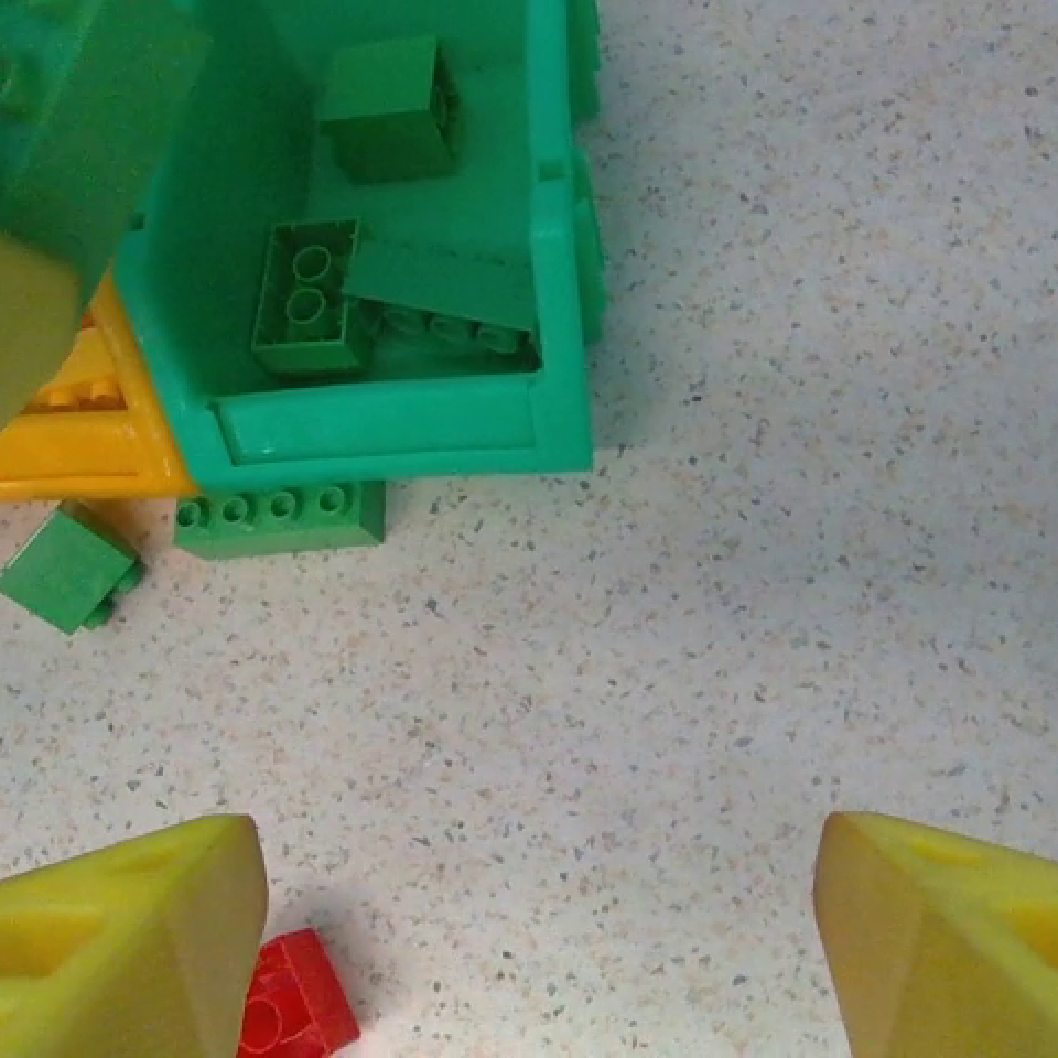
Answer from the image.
Measure longest side of the long green lego located at (281, 519). Measure in cm. Leave out the unit.
Answer: 6.5
How far back from the lens is the red lego located at (298, 997) (cm)? Leave out the unit.
Answer: 21.8
Quick one: depth of the long green lego located at (281, 519) (cm)? Leave out the unit.
Answer: 25.8
